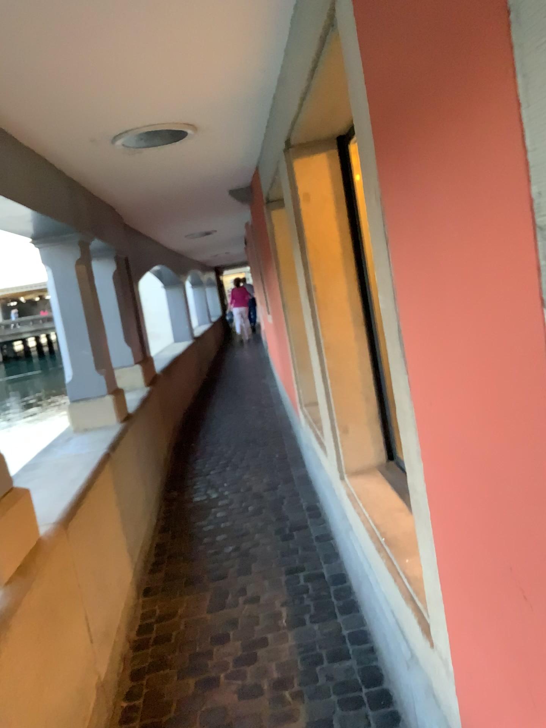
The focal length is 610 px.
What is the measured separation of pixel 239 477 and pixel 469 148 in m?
4.01

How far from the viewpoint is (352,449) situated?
254 cm

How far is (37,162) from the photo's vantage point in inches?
99.9

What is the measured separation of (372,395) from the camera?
8.36 ft

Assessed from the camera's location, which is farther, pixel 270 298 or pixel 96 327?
pixel 270 298

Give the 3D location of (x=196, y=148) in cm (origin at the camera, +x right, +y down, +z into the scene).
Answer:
(-37, -102, 297)

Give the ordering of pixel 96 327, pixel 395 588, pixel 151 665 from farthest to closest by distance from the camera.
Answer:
pixel 96 327 > pixel 151 665 > pixel 395 588

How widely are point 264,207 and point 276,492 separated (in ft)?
6.26

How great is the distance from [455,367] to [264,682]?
5.69ft

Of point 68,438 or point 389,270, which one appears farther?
point 68,438

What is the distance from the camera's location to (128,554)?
289 cm

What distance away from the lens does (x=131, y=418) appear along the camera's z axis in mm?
3975

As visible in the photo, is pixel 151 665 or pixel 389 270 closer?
pixel 389 270

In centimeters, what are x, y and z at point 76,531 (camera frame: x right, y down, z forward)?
(-69, 62, 216)

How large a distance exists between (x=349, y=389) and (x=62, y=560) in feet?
4.14

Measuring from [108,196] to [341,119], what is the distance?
2.36 meters

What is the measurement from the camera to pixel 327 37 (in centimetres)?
141

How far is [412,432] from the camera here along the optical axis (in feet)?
3.99

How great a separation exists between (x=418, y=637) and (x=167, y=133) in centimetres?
217

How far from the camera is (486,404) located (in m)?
0.78

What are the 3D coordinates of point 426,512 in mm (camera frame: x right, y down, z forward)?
(305, 307, 1199)

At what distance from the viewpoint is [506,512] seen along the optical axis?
0.77m

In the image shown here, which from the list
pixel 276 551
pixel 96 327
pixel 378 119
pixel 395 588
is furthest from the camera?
pixel 96 327
